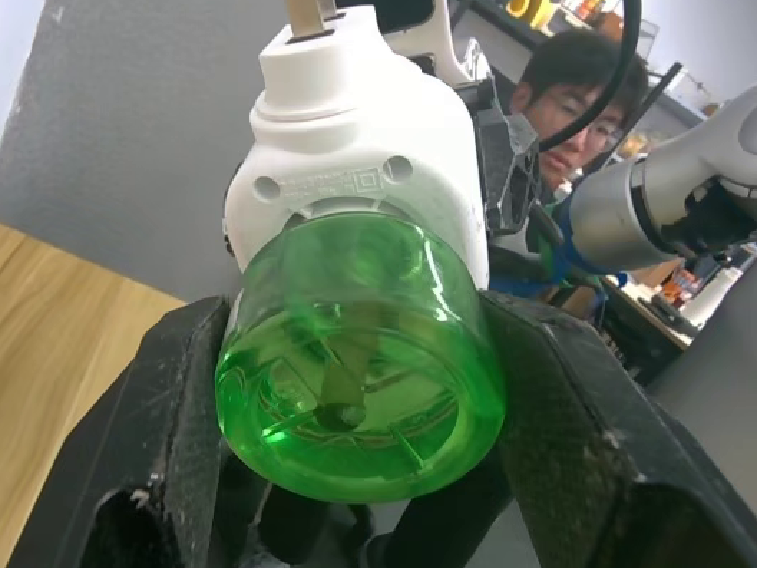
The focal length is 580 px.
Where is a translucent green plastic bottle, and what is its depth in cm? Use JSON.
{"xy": [362, 390], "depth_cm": 8.7}
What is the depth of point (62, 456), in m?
0.063
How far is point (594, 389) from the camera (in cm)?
6.5
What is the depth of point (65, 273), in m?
0.557
